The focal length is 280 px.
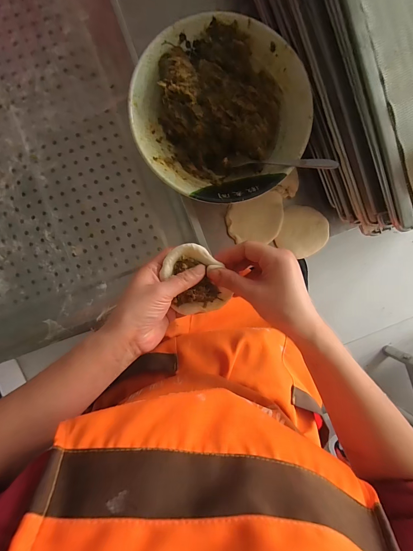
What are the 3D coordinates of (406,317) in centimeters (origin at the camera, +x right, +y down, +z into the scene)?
(86.8, 18.2, 119.3)

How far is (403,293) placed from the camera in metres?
1.188

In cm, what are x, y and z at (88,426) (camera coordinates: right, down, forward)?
(-9.1, 11.7, 21.3)

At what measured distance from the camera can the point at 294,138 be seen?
358 mm

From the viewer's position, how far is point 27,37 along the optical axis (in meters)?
0.389

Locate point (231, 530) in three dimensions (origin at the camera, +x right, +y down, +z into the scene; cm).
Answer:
(1.4, 14.1, 15.0)

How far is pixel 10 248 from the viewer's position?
15.71 inches

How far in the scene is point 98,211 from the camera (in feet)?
1.330

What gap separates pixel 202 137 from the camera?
0.372 meters

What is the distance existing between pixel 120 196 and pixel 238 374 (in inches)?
11.83

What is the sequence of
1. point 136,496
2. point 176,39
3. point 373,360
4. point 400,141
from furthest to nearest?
point 373,360, point 176,39, point 400,141, point 136,496

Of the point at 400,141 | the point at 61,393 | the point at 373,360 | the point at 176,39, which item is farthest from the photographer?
the point at 373,360

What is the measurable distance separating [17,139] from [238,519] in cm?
49.3

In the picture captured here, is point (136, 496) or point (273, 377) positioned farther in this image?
point (273, 377)

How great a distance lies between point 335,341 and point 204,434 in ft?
0.519

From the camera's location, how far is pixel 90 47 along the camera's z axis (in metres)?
0.389

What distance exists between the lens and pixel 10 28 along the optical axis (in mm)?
386

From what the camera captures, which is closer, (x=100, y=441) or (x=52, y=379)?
(x=100, y=441)

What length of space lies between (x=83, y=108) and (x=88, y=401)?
0.382 m

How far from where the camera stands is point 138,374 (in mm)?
370

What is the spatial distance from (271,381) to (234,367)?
5.4 centimetres

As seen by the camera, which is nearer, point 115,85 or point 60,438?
point 60,438

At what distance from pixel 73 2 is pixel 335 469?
619 millimetres
